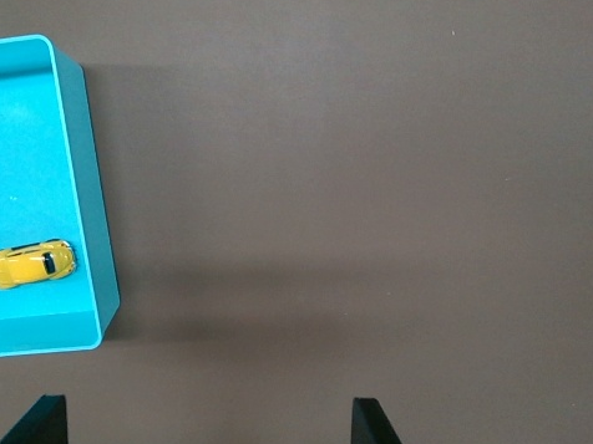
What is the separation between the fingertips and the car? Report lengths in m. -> About 0.444 m.
